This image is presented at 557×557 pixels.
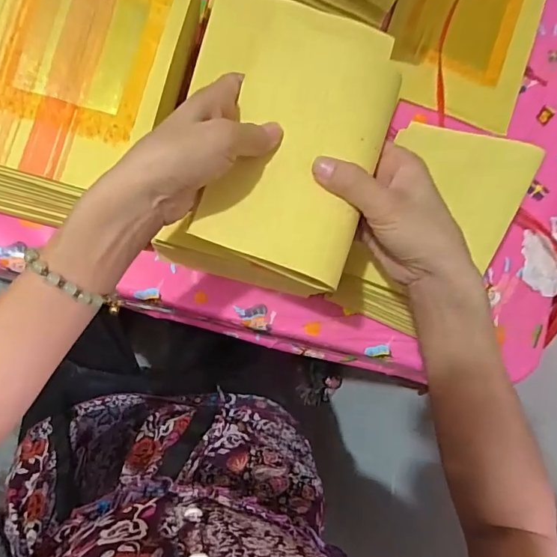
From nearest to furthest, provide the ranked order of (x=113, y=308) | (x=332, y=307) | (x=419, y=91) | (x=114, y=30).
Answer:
(x=113, y=308) < (x=114, y=30) < (x=332, y=307) < (x=419, y=91)

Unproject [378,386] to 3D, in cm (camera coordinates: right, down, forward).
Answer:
(22.0, 25.2, 101.9)

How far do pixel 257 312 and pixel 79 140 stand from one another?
9.04 inches

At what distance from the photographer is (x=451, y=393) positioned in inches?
13.49

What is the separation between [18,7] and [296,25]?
0.233 metres

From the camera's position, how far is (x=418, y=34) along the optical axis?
1.765 feet

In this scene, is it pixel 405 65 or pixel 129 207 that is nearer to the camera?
pixel 129 207

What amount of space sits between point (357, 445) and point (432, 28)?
2.743 feet

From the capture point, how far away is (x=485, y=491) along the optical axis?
0.343 metres

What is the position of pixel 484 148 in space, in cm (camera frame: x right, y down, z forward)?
(17.8, -11.2, 43.1)

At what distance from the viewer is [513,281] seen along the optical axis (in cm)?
51.4

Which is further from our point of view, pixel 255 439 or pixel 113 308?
pixel 255 439

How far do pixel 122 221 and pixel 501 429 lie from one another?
0.977 feet

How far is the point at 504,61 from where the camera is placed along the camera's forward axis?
558mm

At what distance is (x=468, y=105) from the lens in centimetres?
53.3

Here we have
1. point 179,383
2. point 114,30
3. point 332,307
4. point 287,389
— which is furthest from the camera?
point 287,389

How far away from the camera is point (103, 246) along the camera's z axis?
0.257m

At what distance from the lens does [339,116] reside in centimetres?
32.5

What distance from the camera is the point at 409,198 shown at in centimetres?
31.1

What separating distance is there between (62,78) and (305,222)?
24.2 centimetres

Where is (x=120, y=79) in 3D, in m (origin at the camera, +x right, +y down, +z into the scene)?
(-0.136, -0.167, 0.374)

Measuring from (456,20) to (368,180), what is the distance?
0.361m

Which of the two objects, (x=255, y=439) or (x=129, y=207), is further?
(x=255, y=439)
